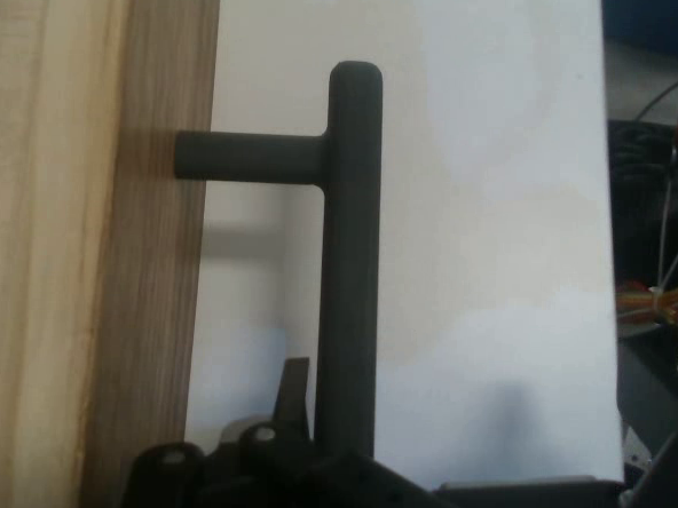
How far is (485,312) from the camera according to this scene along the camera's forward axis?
254 mm

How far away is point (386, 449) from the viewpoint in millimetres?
242

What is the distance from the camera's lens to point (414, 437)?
0.797 ft

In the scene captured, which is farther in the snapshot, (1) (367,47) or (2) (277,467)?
(1) (367,47)

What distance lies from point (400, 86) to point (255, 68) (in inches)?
2.24

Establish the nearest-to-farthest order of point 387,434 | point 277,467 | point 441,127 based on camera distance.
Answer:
1. point 277,467
2. point 387,434
3. point 441,127

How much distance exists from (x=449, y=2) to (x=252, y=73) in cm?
8.5

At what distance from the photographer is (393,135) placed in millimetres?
268

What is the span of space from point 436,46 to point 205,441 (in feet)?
0.57

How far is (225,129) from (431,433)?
13.6 cm

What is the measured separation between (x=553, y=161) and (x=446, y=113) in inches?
1.79

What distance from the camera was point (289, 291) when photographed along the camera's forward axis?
0.828 feet

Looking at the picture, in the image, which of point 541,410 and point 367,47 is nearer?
point 541,410

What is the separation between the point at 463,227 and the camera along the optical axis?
261 millimetres

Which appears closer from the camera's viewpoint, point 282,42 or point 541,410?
point 541,410

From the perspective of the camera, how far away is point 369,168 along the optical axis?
0.15m

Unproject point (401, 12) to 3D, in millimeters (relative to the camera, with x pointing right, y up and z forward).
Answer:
(25, 98, 280)

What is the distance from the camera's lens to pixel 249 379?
0.24 meters

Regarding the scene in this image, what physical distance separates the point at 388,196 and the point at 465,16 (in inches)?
3.26

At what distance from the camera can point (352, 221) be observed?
0.487ft

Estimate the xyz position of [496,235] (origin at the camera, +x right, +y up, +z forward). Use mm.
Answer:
(59, 7, 261)

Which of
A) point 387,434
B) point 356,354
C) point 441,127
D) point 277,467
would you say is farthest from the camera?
point 441,127

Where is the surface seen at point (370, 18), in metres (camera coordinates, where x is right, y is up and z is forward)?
(0.013, 0.095, 0.279)
